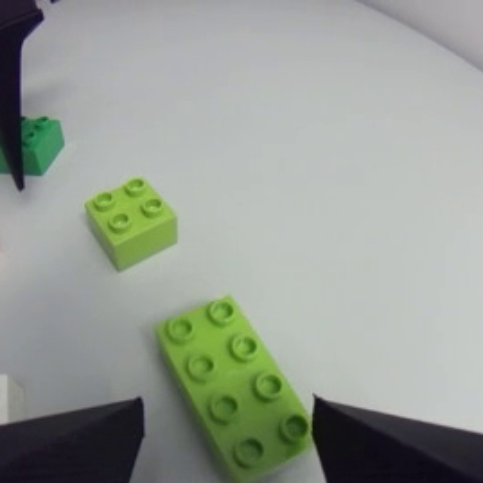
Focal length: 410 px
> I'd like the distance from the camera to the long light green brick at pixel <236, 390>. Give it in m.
0.134 m, roughly.
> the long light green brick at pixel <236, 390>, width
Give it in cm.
About 3.2 cm across.
